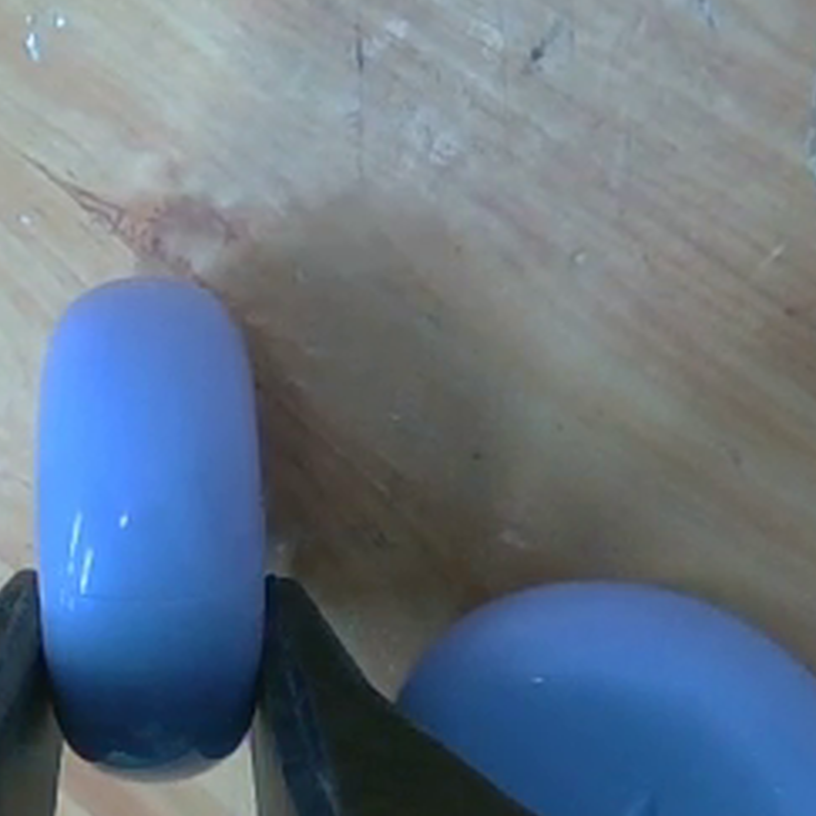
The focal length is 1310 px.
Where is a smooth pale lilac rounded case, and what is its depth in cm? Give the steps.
Position in the image: (149, 502)
Opposite edges: (151, 280), (151, 770)
Size in the image = 770 − 280 = 490 px
Real size ≈ 4.6 cm
Depth = focal length × real size / size in the image = 1310 × 4.6 / 490 = 12.3 cm
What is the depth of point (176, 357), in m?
0.121
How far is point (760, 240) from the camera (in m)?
0.116
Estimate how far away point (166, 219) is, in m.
0.147
